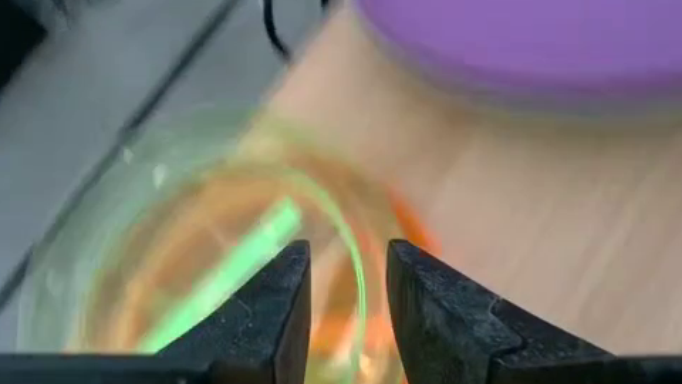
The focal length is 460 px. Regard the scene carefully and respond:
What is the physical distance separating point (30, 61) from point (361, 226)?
220.1 cm

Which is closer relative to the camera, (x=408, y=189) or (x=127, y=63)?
(x=408, y=189)

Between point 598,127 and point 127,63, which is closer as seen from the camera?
point 598,127

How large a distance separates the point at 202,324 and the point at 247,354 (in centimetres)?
1.3

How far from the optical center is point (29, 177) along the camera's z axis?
156.3cm

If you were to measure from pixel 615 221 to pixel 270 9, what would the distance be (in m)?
1.542

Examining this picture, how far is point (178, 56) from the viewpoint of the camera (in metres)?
1.592

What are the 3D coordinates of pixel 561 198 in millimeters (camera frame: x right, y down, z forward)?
(77, 2, 166)

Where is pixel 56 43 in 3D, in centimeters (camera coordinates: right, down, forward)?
(-120.7, -62.9, 185.0)

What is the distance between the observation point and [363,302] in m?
0.165

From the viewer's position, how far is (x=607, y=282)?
152 millimetres

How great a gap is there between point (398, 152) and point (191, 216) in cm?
9.2

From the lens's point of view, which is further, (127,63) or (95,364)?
(127,63)

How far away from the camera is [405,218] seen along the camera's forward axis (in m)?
0.172

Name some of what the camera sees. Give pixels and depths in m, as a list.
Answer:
- translucent pale-green plate (171,262): 0.191 m

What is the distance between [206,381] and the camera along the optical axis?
1.37 inches

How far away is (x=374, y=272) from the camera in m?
0.167

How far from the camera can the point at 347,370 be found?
15.8cm
